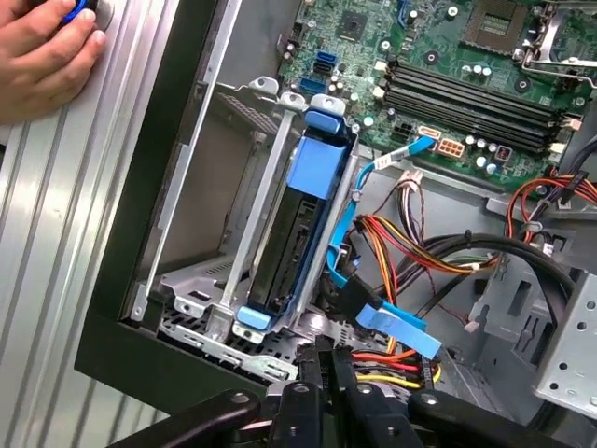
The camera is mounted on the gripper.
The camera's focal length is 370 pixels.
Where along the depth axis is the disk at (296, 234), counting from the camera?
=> Approx. 19.2cm
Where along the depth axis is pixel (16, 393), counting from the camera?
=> Approx. 40.6cm
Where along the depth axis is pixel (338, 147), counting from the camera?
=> Approx. 18.3cm
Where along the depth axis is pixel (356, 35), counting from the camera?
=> Approx. 31.2cm
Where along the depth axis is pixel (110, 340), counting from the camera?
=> Approx. 19.0cm
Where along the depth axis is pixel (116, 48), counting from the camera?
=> Approx. 36.9cm
